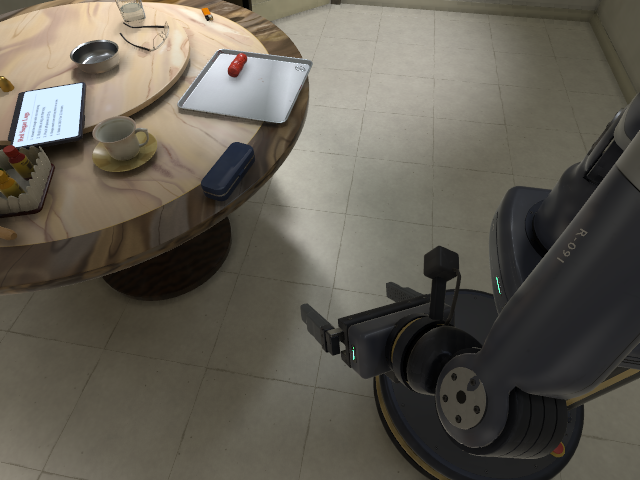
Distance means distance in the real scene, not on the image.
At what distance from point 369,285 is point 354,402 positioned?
46.5 cm

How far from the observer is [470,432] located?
260 mm

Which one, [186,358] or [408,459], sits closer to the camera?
[408,459]

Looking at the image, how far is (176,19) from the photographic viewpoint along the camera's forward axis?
1.38 metres

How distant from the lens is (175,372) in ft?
4.63

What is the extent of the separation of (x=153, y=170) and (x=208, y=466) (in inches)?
36.66

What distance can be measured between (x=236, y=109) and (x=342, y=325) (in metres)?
0.85

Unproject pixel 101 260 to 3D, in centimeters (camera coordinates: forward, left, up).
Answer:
(78.9, 43.9, -4.1)

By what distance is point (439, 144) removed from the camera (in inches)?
83.67

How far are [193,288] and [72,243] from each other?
812 mm

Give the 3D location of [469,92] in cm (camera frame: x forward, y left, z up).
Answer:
(240.3, -91.4, 90.2)

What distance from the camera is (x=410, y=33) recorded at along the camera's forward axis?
2826 millimetres

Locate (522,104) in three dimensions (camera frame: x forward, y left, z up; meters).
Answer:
(2.330, -1.201, 0.804)

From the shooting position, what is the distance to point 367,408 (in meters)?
1.34

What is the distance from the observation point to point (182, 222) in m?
0.85

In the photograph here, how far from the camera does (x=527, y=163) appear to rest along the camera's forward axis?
203.6 centimetres

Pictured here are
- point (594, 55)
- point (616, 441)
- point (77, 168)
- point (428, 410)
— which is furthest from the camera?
point (594, 55)

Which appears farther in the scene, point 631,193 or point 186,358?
point 186,358

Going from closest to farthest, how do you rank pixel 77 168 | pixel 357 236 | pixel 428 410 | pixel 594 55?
1. pixel 77 168
2. pixel 428 410
3. pixel 357 236
4. pixel 594 55

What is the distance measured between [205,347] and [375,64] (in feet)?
6.82

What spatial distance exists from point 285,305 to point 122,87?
3.048 ft

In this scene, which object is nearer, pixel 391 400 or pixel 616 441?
pixel 391 400

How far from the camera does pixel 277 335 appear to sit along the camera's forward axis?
4.897 feet
